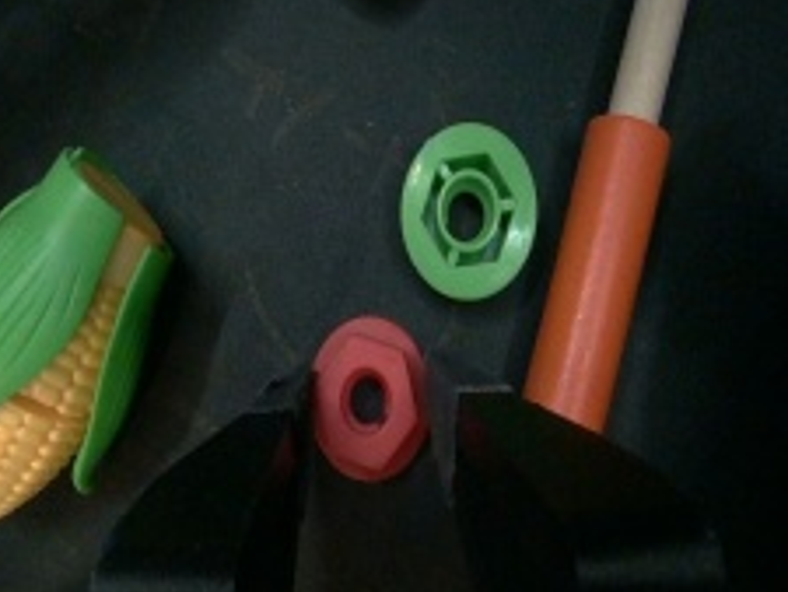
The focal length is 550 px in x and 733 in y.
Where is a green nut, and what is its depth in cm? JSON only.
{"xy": [464, 204], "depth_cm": 14.3}
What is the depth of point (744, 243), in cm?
13.7
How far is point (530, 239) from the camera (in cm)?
13.3
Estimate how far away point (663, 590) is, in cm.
7.1
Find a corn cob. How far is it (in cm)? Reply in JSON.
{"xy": [33, 341], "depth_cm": 12.1}
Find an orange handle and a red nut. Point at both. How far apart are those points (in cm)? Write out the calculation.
Orange handle: pixel (611, 232), depth ≈ 12.8 cm
Red nut: pixel (365, 394), depth ≈ 14.5 cm
Offset across the image ≈ 6.4 cm
Depth offset = 14.5 − 12.8 = 1.7 cm
Total distance = √(offset across the image² + depth offset²) = √(6.4² + 1.7²) = 6.6 cm
